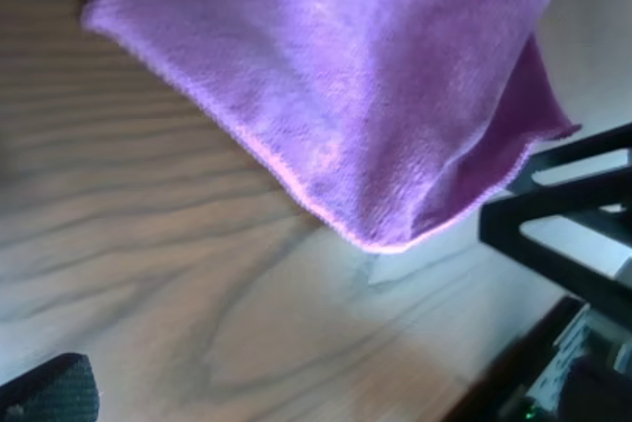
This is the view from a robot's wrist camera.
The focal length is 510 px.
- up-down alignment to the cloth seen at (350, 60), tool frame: Up by 3.5 cm
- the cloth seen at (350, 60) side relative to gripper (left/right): Right
